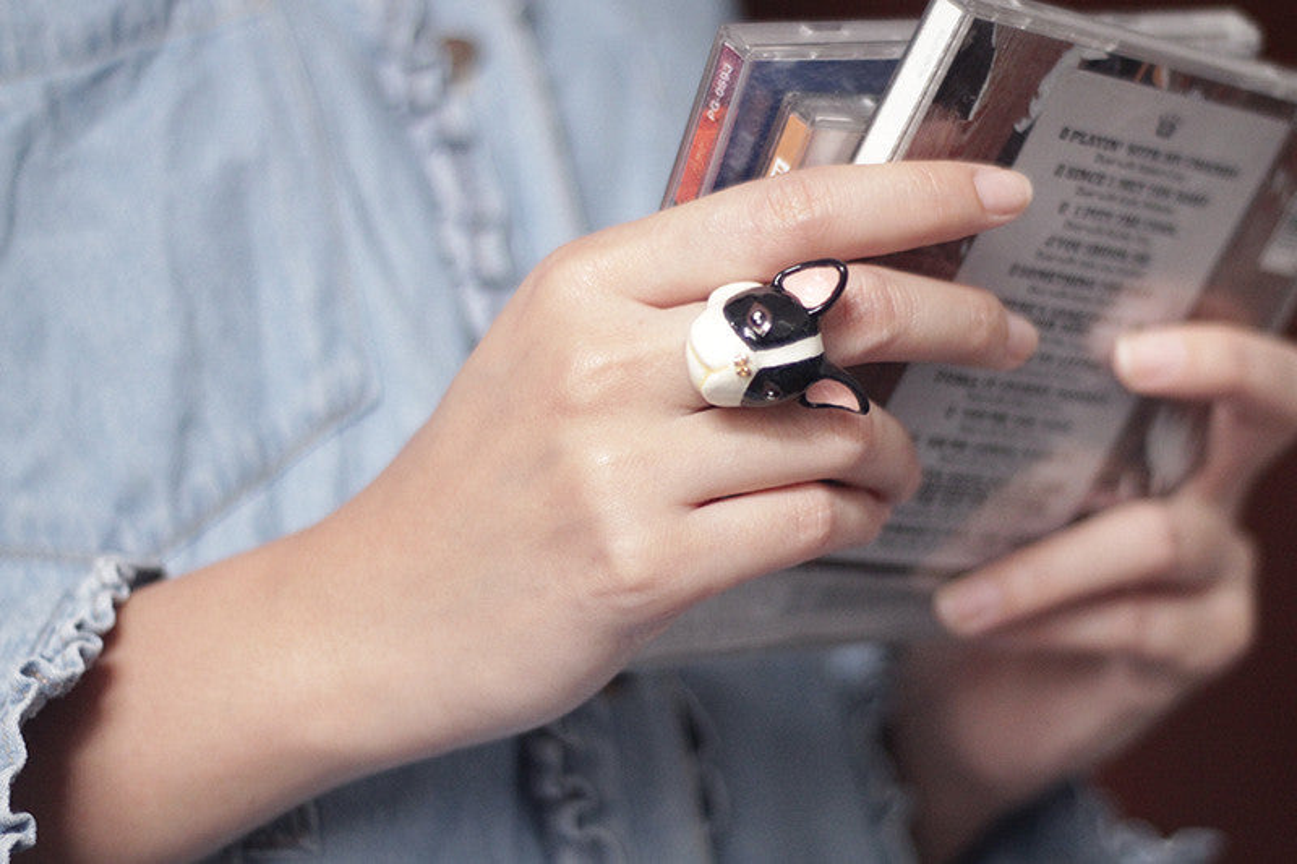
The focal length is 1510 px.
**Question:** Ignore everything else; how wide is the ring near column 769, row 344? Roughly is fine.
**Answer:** Looks like 26 mm.

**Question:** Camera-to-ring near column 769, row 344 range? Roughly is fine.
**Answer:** 286 mm, roughly.

